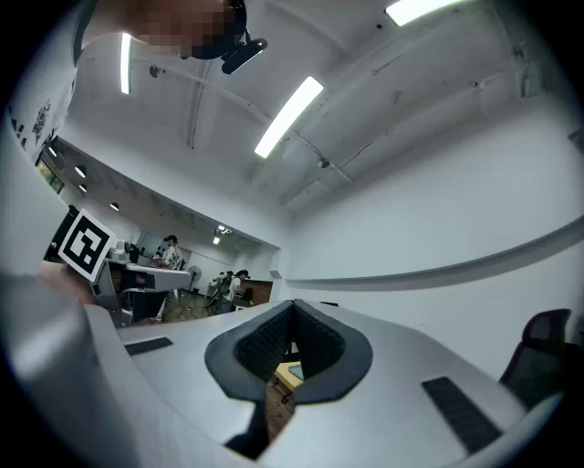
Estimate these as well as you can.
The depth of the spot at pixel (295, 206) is 332 centimetres.
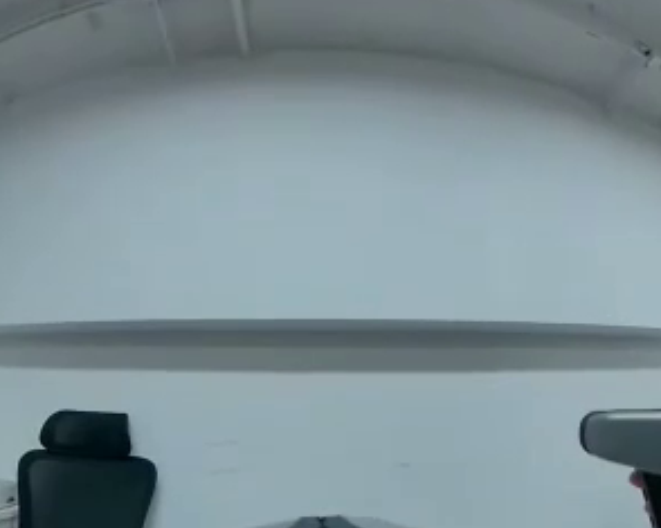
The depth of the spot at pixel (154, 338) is 122 centimetres.
